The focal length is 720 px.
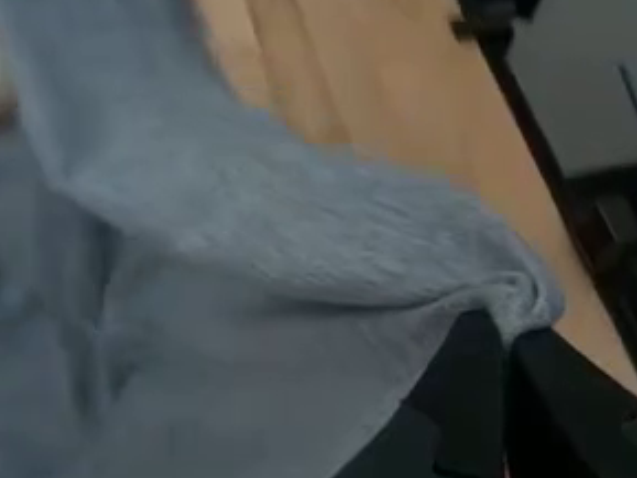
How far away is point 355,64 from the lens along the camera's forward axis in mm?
626

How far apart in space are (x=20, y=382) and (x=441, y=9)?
0.47 metres

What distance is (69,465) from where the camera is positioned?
0.44 m

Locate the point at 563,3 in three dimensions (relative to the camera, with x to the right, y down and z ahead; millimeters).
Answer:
(658, -639, 1834)

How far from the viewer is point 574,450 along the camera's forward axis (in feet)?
0.21

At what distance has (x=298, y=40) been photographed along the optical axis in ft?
2.07

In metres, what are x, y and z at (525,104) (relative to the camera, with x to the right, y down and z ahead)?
(0.187, -0.122, 0.623)

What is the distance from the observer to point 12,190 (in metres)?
0.53

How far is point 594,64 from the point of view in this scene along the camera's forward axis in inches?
68.46

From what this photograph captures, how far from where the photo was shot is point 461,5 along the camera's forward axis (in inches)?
26.27

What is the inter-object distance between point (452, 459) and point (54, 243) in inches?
18.83

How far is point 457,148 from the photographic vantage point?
1.950ft

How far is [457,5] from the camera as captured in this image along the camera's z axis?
671 millimetres

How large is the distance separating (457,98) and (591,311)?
0.22 meters

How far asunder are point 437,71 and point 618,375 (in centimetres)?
30.6

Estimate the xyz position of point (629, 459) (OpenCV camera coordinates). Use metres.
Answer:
(0.028, 0.020, 0.060)
